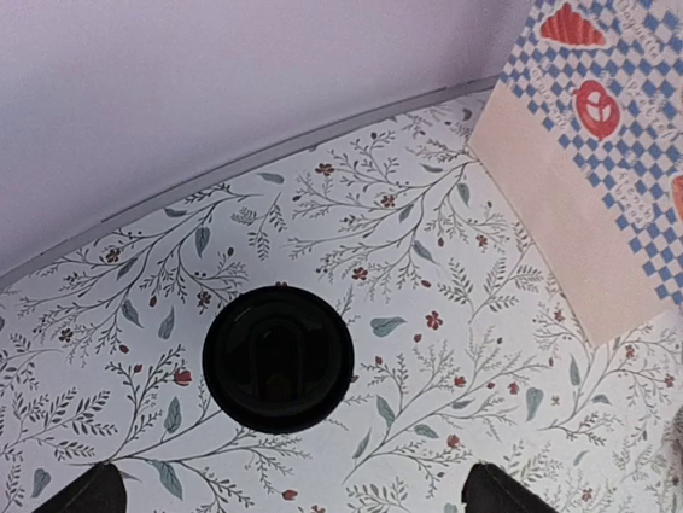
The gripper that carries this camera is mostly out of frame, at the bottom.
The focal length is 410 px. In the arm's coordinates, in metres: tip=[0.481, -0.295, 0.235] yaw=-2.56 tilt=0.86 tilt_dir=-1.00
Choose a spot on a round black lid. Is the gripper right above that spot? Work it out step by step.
Round black lid: pixel (279, 347)
Going straight down, the gripper lands at: (291, 466)
Offset right in the image ≈ -0.007 m
Offset up in the image ≈ 0.069 m
Image right, in the arm's axes = (cos(yaw), sin(yaw)) = (cos(-2.56), sin(-2.56)) = (-0.836, -0.549)
Image up, in the arm's axes = (-sin(yaw), cos(yaw)) = (0.549, -0.836)
Move = offset right · image right + offset up · image up = -0.007 · (-0.836, -0.549) + 0.069 · (0.549, -0.836) = (0.044, -0.054) m
Target = tip + move = (0.481, -0.295) + (0.044, -0.054) = (0.525, -0.349) m
Length of the move = √(0.044² + (-0.054)²) = 0.070 m
Lined up (within 0.02 m)? 0.070 ≥ 0.02, so no
